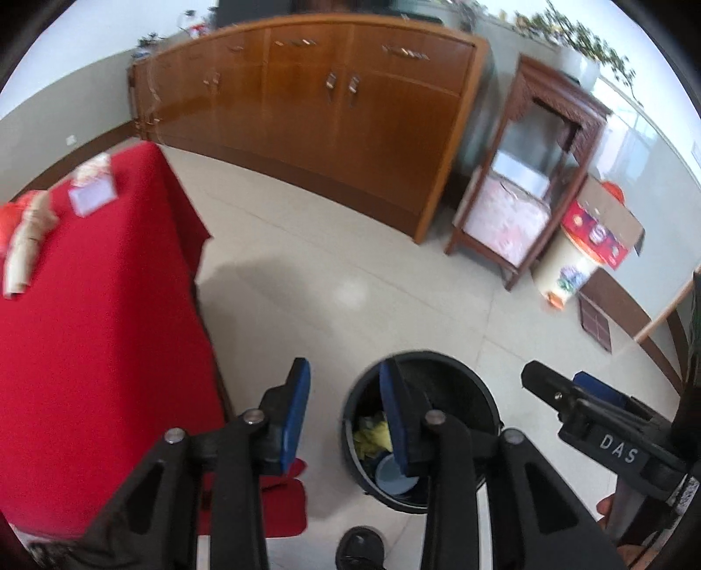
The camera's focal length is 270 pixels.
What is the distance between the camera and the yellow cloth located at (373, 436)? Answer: 431 mm
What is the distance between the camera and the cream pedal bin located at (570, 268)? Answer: 746 mm
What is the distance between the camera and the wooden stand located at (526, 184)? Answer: 737 mm
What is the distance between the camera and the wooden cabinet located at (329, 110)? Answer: 772 mm
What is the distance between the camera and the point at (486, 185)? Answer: 713 mm
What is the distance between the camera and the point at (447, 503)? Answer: 44 mm
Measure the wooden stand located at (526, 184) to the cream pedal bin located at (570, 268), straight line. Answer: 364 mm
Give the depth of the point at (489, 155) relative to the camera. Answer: 632 mm
